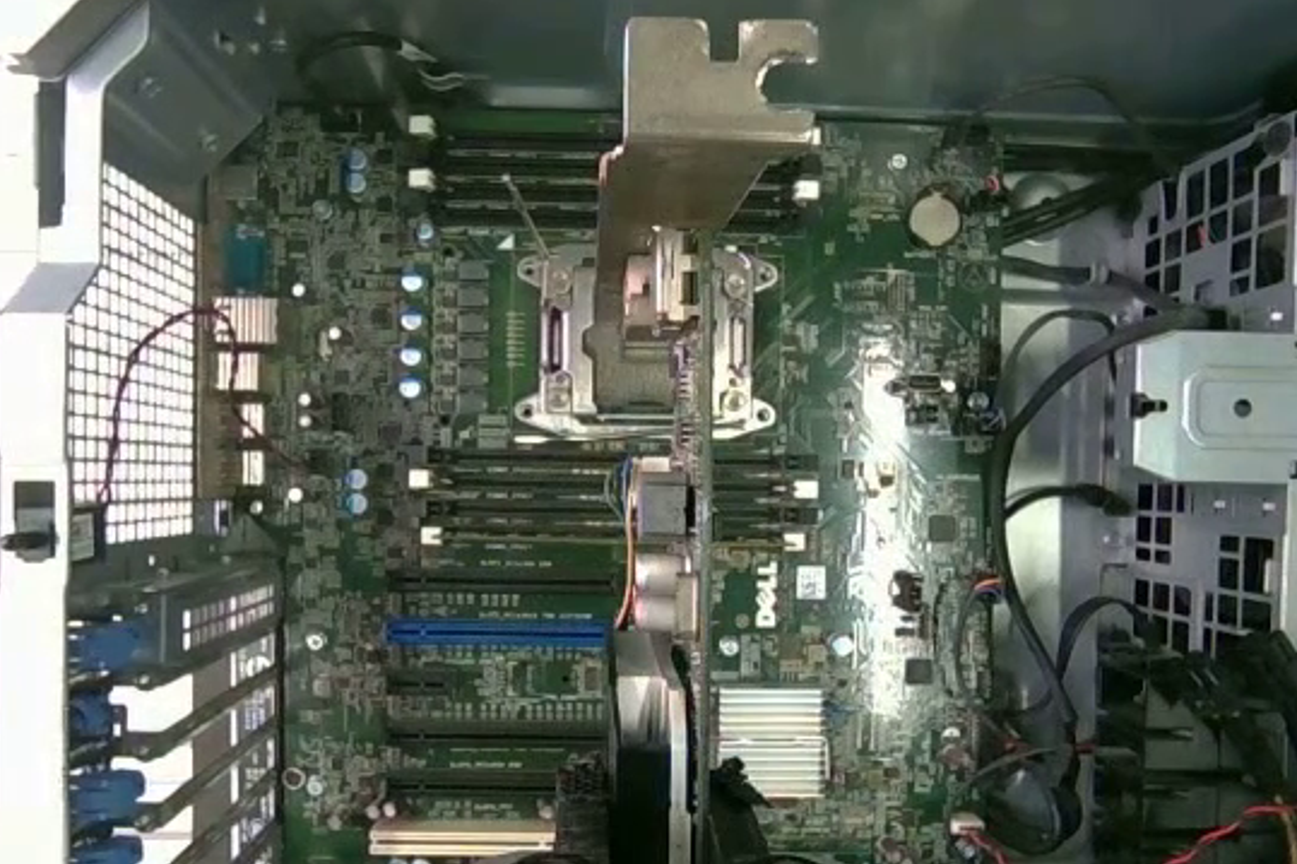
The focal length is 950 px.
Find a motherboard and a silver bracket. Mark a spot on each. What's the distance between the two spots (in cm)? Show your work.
Motherboard: pixel (451, 523), depth: about 37.2 cm
Silver bracket: pixel (1235, 407), depth: about 30.1 cm
Difference across the image: about 26.6 cm
Depth difference = 37.2 - 30.1 = 7.1 cm
Total distance = sqrt(difference across the image^2 + depth difference^2) = sqrt(26.6^2 + 7.1^2) = 27.5 cm
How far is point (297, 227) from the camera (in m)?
0.372
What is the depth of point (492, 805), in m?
0.379
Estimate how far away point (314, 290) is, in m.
0.372
